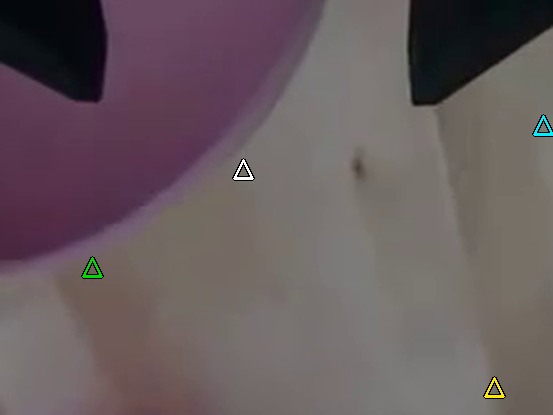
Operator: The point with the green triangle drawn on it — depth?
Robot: 12.0 in
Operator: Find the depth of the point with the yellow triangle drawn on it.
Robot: 14.6 in
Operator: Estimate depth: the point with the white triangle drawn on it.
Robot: 11.7 in
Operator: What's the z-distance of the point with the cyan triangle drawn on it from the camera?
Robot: 12.3 in
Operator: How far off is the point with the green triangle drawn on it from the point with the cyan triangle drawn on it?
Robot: 8.0 in
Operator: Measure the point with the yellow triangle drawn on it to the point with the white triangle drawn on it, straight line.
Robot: 7.3 in
